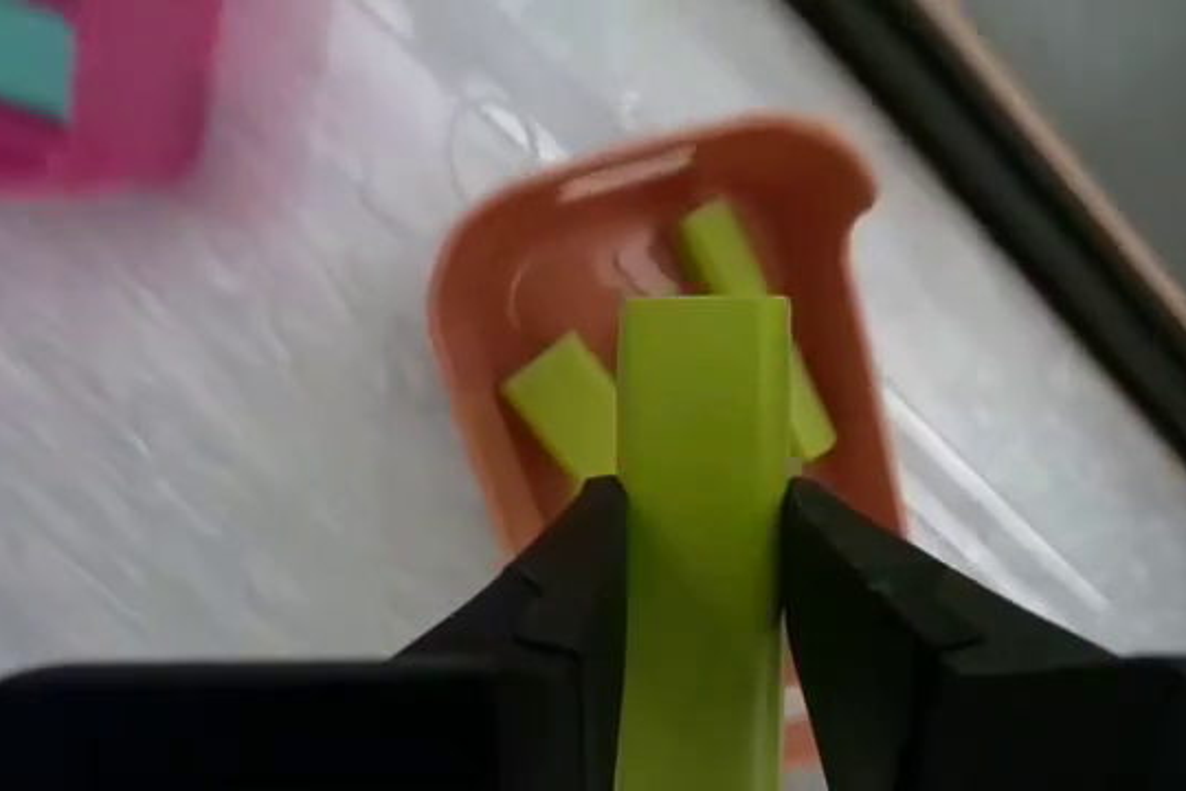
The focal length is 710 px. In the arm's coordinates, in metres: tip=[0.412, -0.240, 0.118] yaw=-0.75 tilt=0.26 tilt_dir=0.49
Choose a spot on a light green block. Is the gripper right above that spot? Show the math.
Light green block: at (701, 506)
Going straight down, the gripper lands at: (694, 518)
Error right in the image ≈ -0.001 m
Error up in the image ≈ 0.006 m
Image right, in the arm's axes = (cos(yaw), sin(yaw)) = (cos(-0.75), sin(-0.75)) = (0.732, -0.682)
Image up, in the arm's axes = (-sin(yaw), cos(yaw)) = (0.682, 0.732)
Move = error right × image right + error up × image up = -0.001 × (0.732, -0.682) + 0.006 × (0.682, 0.732) = (0.003, 0.005) m
New position = tip + move = (0.412, -0.240) + (0.003, 0.005) = (0.415, -0.235) m
Length of the move = √(0.003² + 0.005²) = 0.006 m
Lined up (within 0.02 m)? 0.006 < 0.02, so yes
